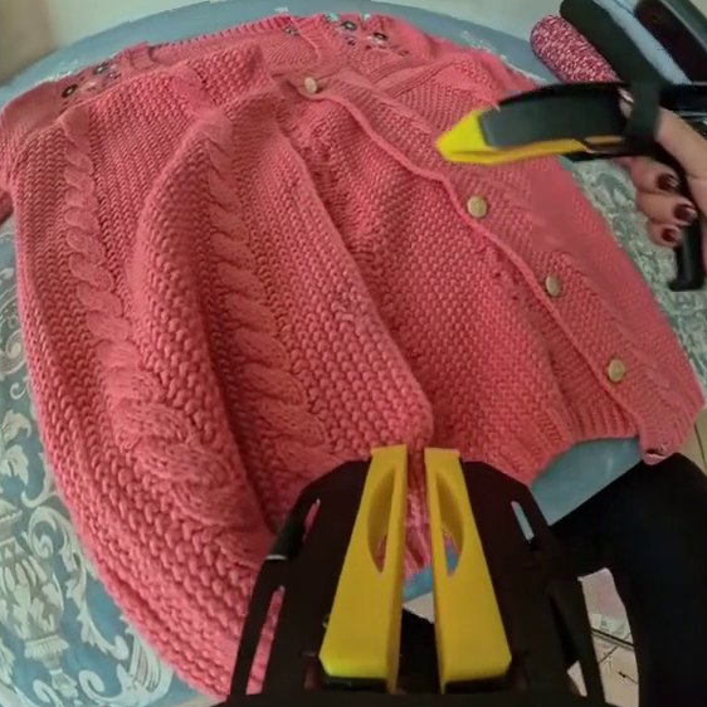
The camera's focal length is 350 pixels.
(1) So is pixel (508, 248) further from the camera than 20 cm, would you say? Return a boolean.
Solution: true
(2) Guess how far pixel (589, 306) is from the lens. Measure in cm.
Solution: 26.4 cm
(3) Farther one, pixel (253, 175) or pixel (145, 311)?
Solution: pixel (253, 175)
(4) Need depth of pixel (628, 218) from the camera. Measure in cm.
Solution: 38.5 cm
